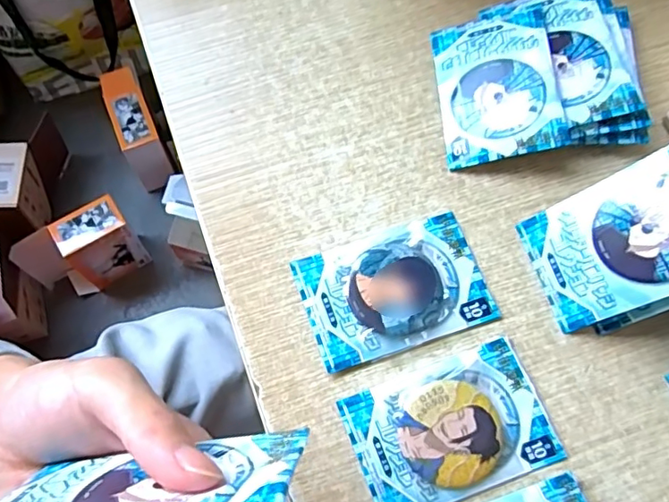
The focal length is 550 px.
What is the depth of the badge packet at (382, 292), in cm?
31.9
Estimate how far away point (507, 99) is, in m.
0.35
